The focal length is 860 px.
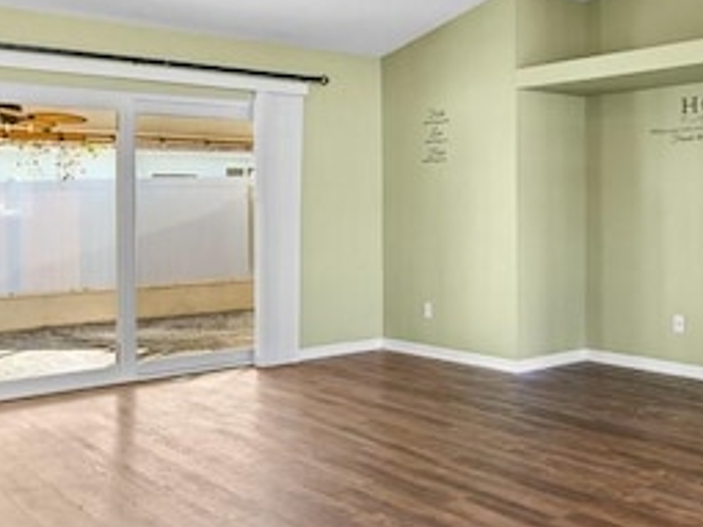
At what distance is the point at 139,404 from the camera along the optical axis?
576 centimetres

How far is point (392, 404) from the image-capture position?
568 cm

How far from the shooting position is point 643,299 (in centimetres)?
663

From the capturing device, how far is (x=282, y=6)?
20.4ft

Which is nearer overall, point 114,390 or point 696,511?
point 696,511

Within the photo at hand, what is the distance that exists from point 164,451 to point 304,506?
3.84ft

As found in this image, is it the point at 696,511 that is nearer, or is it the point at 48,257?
the point at 696,511

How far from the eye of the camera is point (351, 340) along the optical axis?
7.60 metres

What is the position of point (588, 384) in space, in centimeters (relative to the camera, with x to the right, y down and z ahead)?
(169, 85, 611)

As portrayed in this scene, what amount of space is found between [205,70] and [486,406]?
3239mm

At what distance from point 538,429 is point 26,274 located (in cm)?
357

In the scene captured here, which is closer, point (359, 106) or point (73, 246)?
point (73, 246)

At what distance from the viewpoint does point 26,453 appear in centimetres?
468

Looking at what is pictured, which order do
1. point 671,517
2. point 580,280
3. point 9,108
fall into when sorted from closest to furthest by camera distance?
point 671,517 → point 9,108 → point 580,280

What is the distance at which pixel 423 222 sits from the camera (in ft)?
24.0

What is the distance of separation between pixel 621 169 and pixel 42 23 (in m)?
4.44

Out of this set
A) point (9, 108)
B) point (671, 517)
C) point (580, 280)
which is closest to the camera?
point (671, 517)

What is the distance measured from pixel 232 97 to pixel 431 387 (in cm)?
273

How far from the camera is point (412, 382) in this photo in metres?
6.33

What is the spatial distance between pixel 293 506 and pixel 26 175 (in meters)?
3.33

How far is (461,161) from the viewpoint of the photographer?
6885mm

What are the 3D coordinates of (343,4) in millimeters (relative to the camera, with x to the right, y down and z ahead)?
(-55, -1943, 6298)

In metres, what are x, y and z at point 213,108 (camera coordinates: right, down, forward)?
(-1.07, -1.22, 6.73)
